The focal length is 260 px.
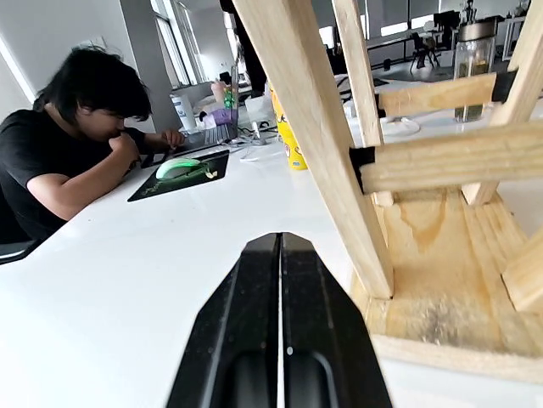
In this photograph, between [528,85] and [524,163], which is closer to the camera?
[524,163]

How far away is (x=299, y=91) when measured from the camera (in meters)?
0.10

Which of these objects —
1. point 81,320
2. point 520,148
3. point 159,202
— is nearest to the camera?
point 520,148

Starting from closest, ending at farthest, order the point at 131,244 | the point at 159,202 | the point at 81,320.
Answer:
1. the point at 81,320
2. the point at 131,244
3. the point at 159,202

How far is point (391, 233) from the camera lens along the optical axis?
0.26 meters

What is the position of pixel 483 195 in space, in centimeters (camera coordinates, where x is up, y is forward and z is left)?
(2.9, 27.6, -22.1)

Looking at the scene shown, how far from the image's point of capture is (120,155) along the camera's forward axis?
78.7 cm

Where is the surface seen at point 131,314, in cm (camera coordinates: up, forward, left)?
(-10.1, 28.5, 16.0)

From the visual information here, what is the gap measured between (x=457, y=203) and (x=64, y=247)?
2.060ft

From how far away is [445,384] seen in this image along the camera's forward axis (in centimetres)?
16.3

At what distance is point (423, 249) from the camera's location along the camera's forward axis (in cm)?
23.3

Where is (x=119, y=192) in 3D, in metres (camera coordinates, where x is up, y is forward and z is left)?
(0.080, 0.695, 0.426)

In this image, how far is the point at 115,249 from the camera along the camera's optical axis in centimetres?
42.3

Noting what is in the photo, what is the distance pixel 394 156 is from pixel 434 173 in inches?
0.88

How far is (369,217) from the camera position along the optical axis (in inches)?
5.79

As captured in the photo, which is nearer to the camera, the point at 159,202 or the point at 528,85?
the point at 528,85

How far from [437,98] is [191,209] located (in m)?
0.41

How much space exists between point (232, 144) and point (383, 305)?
0.78m

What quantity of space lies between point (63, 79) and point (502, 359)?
1.07m

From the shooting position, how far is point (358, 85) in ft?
0.82

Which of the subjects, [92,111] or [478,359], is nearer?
[478,359]

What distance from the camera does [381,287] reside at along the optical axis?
0.18m

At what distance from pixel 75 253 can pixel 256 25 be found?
50.7 centimetres
